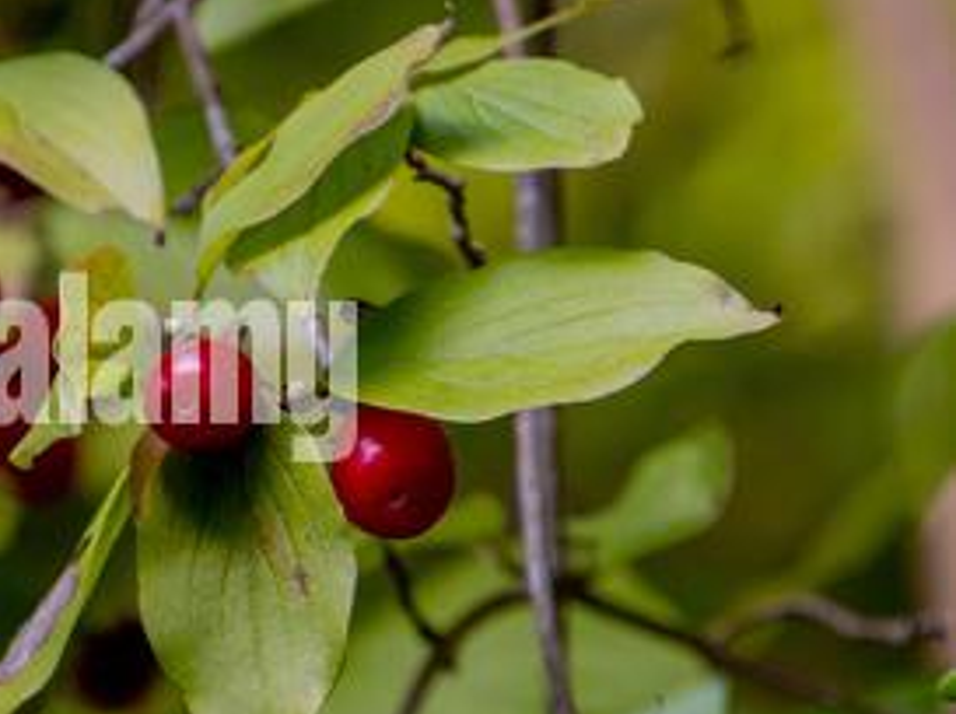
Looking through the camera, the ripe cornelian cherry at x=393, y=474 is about 49.8 centimeters away.
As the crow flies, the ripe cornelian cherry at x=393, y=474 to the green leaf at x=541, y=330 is 2.6 centimeters.
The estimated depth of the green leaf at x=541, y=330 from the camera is 49.3 centimeters.
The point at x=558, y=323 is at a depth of 49.3 centimeters.
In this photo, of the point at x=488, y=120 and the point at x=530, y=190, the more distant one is the point at x=530, y=190.
